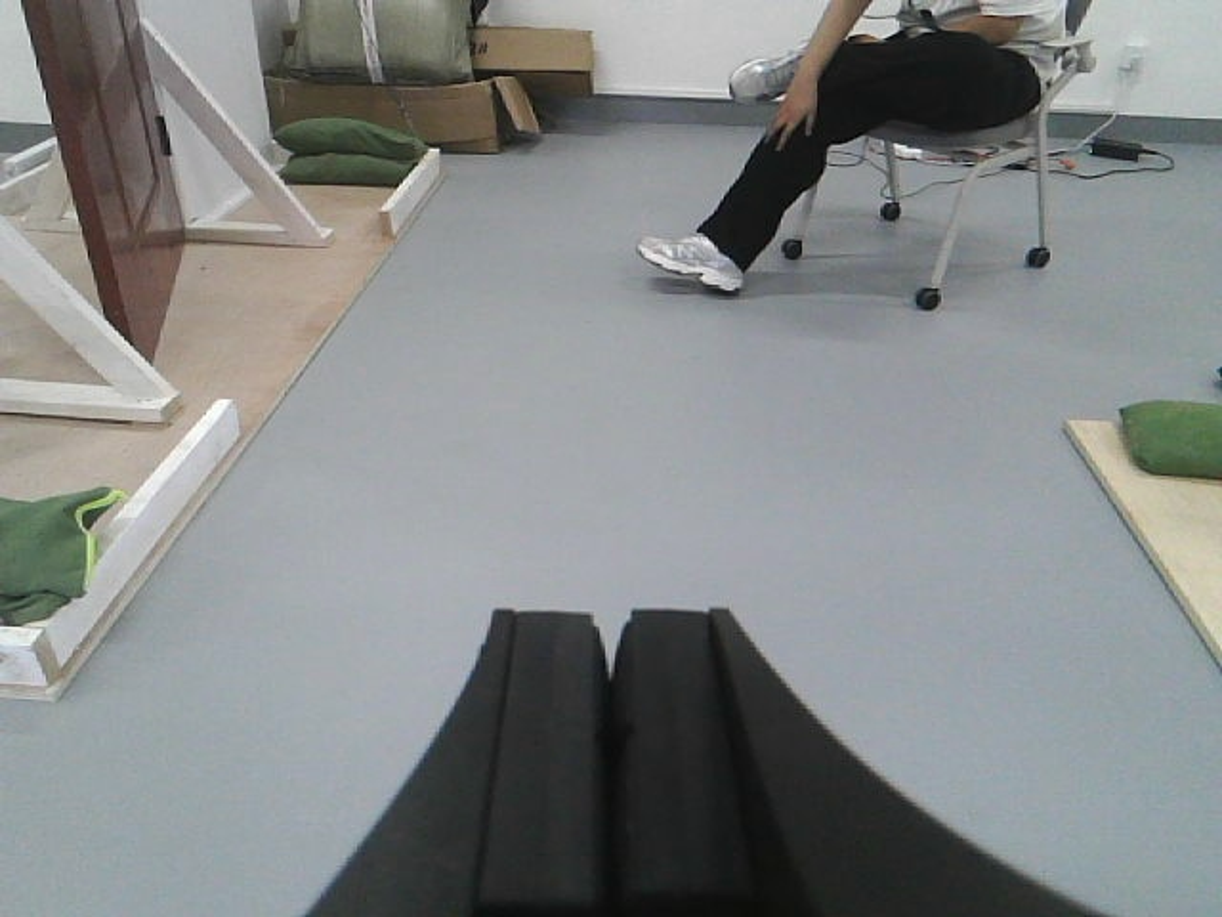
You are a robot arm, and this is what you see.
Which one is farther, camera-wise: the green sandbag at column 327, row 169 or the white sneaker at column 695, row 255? The green sandbag
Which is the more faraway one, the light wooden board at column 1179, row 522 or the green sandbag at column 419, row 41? The green sandbag
